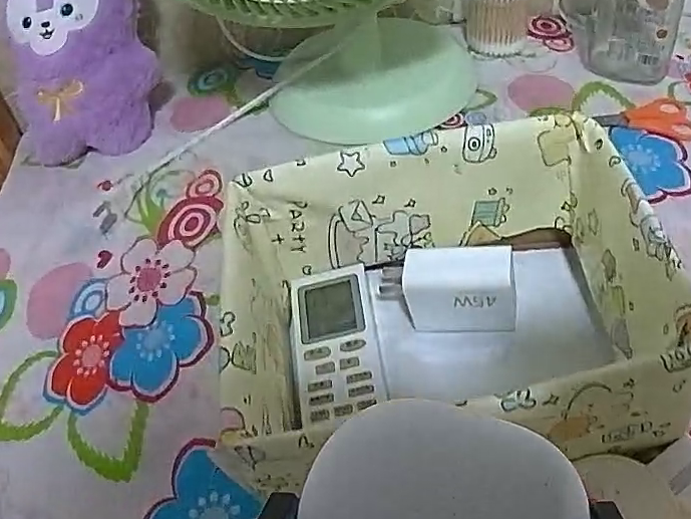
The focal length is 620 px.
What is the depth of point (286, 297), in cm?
33.9
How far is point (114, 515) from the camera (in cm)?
30.0
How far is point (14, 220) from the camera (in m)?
0.431
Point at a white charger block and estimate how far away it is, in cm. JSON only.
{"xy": [456, 288], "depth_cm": 31.3}
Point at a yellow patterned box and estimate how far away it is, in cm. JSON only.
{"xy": [478, 184], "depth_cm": 32.4}
